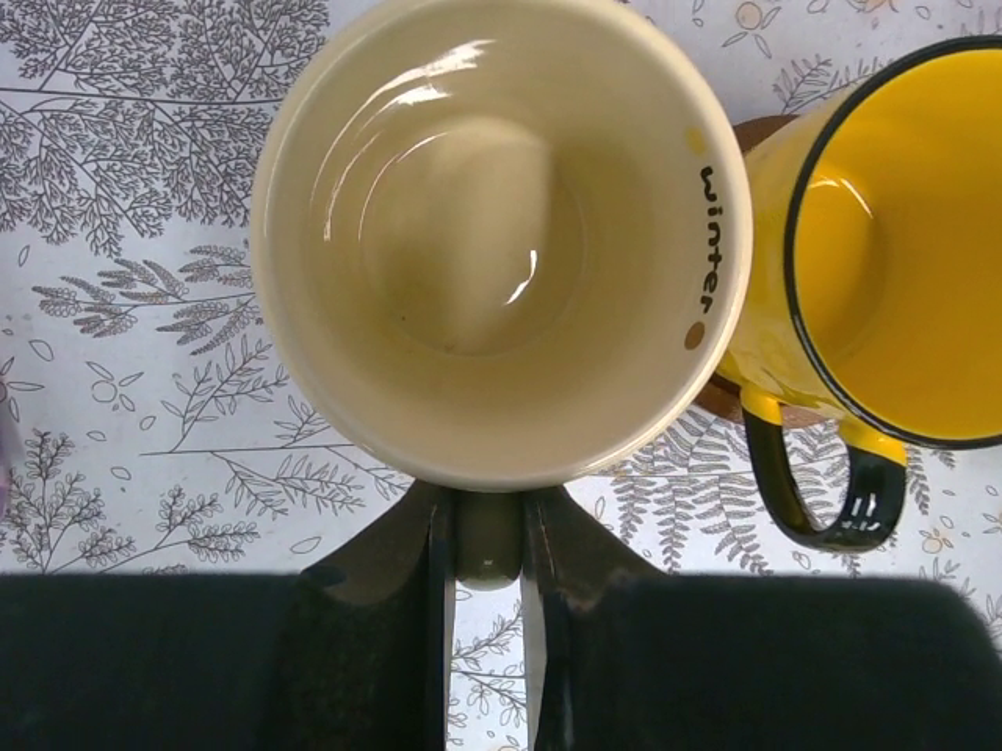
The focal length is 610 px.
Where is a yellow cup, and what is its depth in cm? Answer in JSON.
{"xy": [871, 321], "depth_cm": 20.5}
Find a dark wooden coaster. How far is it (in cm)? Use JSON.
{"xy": [717, 398], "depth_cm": 21.5}
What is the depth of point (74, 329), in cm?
20.5
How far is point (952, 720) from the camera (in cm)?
3.0
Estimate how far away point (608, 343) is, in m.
0.127
